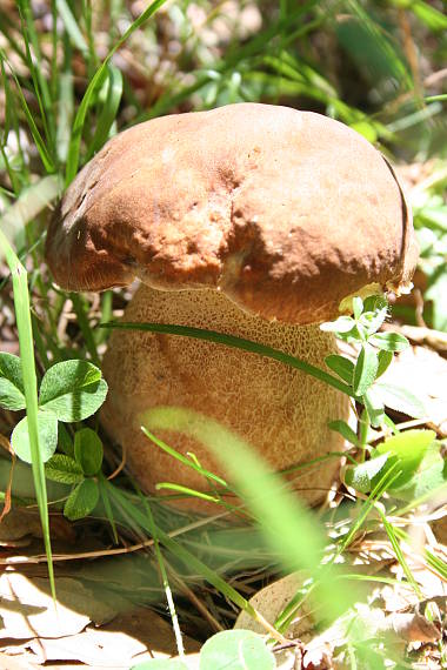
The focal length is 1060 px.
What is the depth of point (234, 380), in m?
0.353
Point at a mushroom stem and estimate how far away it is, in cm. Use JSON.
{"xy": [220, 387], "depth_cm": 35.2}
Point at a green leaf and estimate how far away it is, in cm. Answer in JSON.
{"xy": [237, 651], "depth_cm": 29.2}
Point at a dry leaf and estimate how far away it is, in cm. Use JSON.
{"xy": [89, 649], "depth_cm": 31.8}
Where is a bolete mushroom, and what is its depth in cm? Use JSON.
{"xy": [233, 273], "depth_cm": 31.1}
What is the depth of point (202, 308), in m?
0.355
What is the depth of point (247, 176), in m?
0.311
